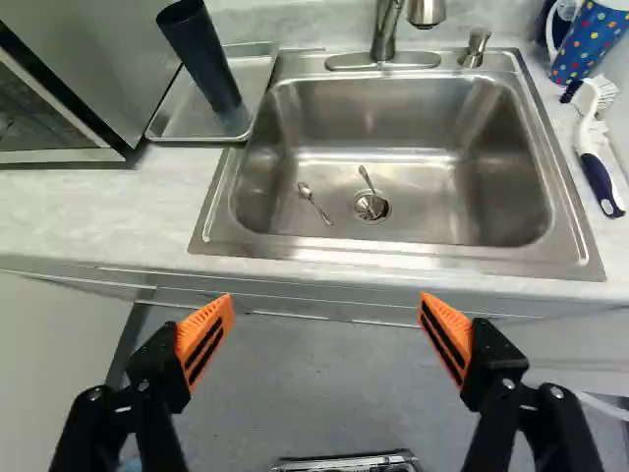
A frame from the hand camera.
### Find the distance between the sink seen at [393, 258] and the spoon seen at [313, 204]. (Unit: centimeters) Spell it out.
Thirty-six centimetres.

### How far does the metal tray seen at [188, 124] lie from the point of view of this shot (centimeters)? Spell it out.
Fifty-one centimetres.

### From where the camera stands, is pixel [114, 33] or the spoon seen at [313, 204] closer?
Pixel [114, 33].

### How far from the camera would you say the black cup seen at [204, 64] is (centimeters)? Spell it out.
Forty-three centimetres.

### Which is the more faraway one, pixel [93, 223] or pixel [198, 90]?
Pixel [198, 90].

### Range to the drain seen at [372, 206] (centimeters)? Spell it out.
Sixty-four centimetres.

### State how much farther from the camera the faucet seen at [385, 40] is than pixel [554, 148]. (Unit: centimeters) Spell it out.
Eight centimetres.

